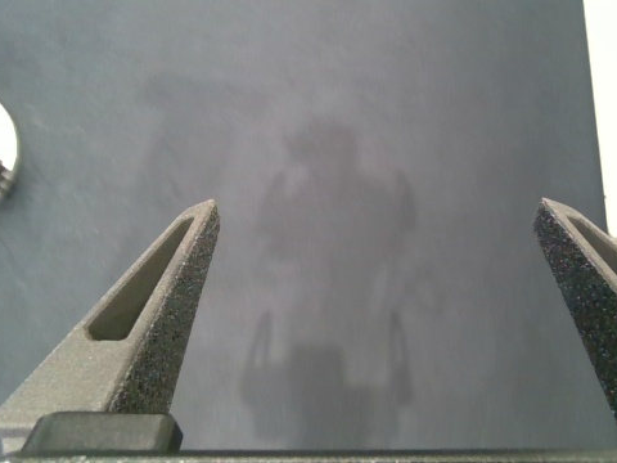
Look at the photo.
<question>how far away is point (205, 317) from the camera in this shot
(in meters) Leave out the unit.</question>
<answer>0.333</answer>
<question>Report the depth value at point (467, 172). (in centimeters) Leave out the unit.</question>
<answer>36.6</answer>
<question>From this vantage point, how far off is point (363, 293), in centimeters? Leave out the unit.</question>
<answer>33.9</answer>
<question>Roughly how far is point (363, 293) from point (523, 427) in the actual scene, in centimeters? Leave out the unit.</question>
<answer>16.5</answer>
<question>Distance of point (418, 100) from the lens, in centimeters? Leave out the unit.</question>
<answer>38.2</answer>
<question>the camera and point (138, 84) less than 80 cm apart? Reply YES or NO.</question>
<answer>YES</answer>
